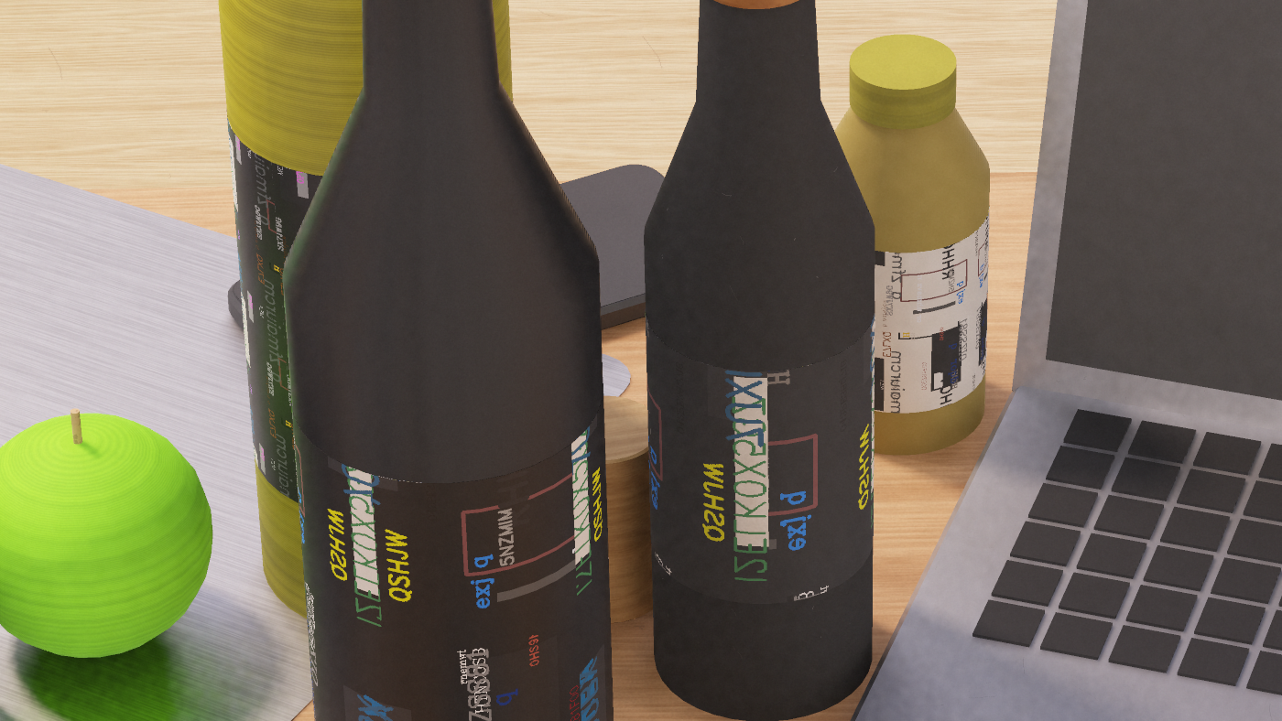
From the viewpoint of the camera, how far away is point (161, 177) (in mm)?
3146

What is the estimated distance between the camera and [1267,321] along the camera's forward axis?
1442 mm

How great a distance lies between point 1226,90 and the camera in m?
1.43

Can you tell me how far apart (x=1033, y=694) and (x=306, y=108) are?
25.0 centimetres

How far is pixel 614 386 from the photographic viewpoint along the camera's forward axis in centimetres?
149.4

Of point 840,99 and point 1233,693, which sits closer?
point 1233,693

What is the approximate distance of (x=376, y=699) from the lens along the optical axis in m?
1.25

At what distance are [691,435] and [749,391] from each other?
2.4 centimetres

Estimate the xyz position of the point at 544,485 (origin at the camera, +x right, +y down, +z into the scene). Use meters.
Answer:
(-0.023, 0.030, 1.212)

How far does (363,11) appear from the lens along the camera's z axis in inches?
45.91

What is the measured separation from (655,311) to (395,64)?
167 mm

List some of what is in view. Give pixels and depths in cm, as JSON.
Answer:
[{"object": "bottle", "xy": [921, 241], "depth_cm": 142.2}]

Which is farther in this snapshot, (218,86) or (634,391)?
(218,86)

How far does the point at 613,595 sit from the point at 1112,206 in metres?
0.19

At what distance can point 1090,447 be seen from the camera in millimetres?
1444

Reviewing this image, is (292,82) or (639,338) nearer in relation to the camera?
(292,82)

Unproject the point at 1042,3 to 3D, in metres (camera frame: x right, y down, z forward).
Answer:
(0.262, -0.233, 3.298)

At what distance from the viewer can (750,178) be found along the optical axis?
1.28 meters
